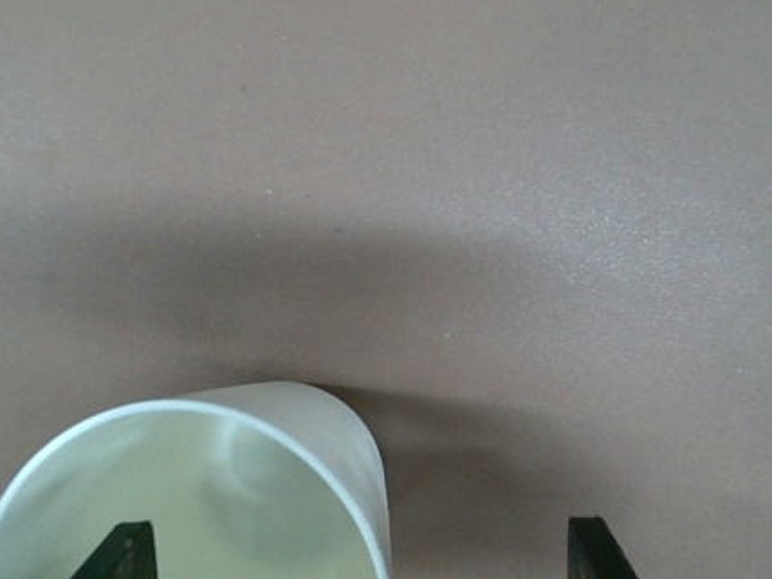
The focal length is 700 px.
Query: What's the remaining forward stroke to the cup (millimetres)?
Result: 36mm.
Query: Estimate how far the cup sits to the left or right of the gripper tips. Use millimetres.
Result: 32mm to the left.
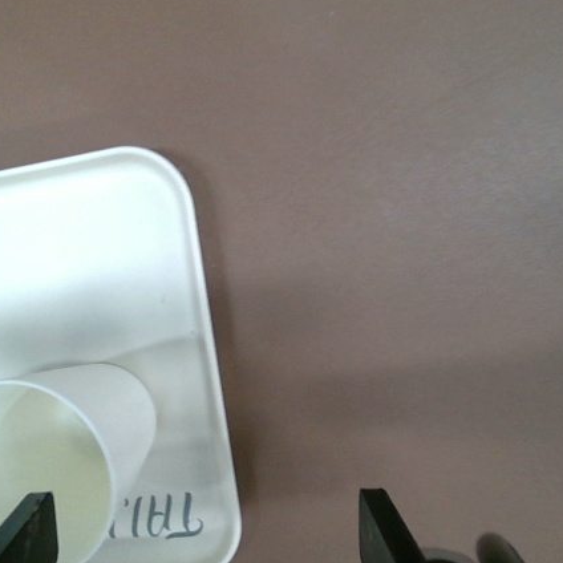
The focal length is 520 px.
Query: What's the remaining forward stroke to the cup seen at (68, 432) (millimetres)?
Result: 111mm.
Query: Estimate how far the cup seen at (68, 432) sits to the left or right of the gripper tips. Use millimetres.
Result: 81mm to the left.
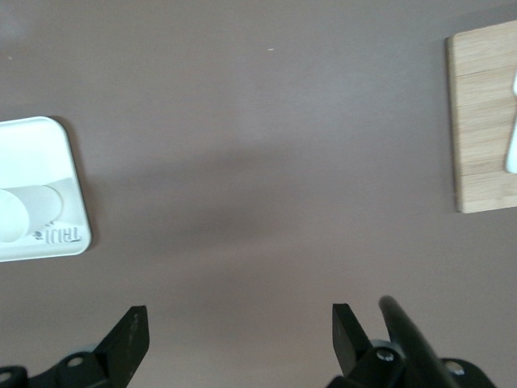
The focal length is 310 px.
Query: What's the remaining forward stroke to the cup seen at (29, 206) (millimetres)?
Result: 274mm.
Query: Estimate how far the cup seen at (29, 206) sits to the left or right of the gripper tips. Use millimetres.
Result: 308mm to the left.
